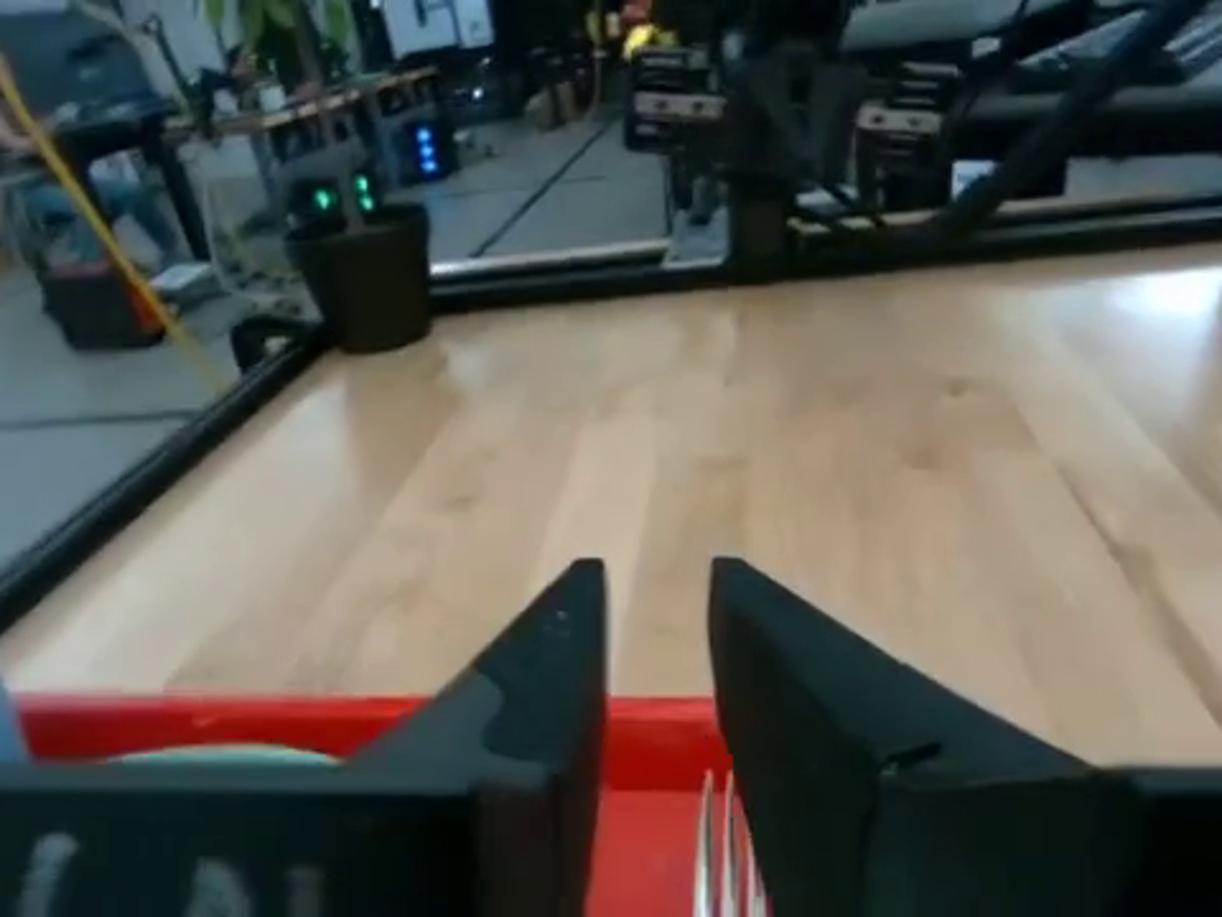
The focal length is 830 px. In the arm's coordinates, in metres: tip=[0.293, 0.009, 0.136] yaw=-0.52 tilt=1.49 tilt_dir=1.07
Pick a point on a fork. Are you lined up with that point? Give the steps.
Fork: at (726, 864)
Where the gripper would land if lowered vertically: below the picture
Gap right in the picture ≈ 0.011 m
Gap up in the picture ≈ 0.066 m
Picture right, in the arm's axes = (cos(yaw), sin(yaw)) = (cos(-0.52), sin(-0.52)) = (0.868, -0.497)
Picture up, in the arm's axes = (-sin(yaw), cos(yaw)) = (0.497, 0.868)
Move = gap right × picture right + gap up × picture up = 0.011 × (0.868, -0.497) + 0.066 × (0.497, 0.868) = (0.042, 0.052) m
New position = tip + move = (0.293, 0.009) + (0.042, 0.052) = (0.335, 0.061) m
Length of the move = √(0.042² + 0.052²) = 0.067 m
Lined up (within 0.02 m)? 0.067 ≥ 0.02, so no
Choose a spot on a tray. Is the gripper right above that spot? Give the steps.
Tray: at (663, 747)
Where the gripper would land if lowered vertically: below the picture
Gap right in the picture ≈ -0.002 m
Gap up in the picture ≈ 0.100 m
Picture right, in the arm's axes = (cos(yaw), sin(yaw)) = (cos(-0.52), sin(-0.52)) = (0.868, -0.497)
Picture up, in the arm's axes = (-sin(yaw), cos(yaw)) = (0.497, 0.868)
Move = gap right × picture right + gap up × picture up = -0.002 × (0.868, -0.497) + 0.100 × (0.497, 0.868) = (0.048, 0.088) m
New position = tip + move = (0.293, 0.009) + (0.048, 0.088) = (0.341, 0.097) m
Length of the move = √(0.048² + 0.088²) = 0.100 m
Lined up (within 0.02 m)? 0.100 ≥ 0.02, so no
